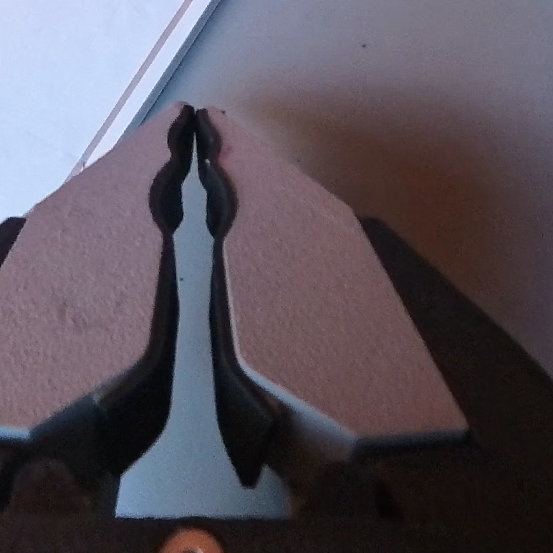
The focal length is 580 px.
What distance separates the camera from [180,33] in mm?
157

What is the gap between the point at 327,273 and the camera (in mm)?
88

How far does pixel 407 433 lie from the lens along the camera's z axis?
0.072 m

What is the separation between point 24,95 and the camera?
0.159 metres

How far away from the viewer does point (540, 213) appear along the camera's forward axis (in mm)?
150

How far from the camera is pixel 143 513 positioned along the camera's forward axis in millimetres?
149

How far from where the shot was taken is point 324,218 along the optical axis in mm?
98
